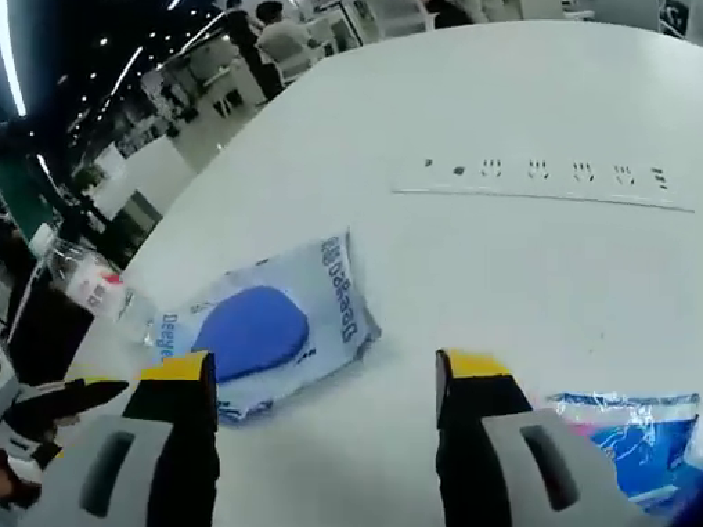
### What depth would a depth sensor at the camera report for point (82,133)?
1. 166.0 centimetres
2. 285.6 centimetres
2

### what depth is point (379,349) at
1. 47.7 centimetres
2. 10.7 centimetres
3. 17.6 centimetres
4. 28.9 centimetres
3

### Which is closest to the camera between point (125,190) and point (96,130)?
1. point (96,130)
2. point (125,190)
2

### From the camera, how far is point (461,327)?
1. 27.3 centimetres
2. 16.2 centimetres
2

